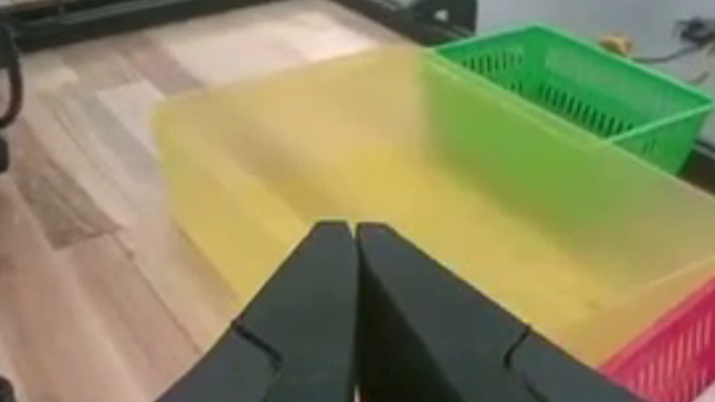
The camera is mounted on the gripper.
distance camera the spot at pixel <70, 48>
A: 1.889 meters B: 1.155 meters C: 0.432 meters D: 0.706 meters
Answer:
D
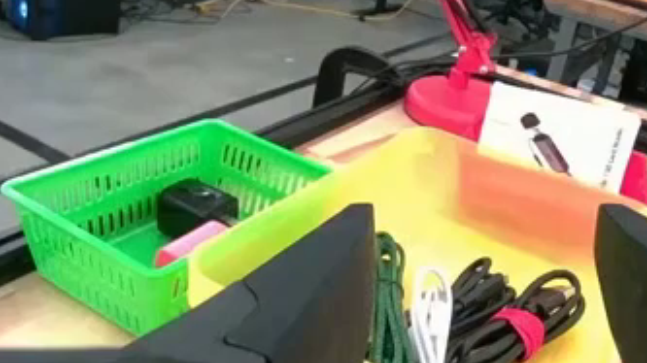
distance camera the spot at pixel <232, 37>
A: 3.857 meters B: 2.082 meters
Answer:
A
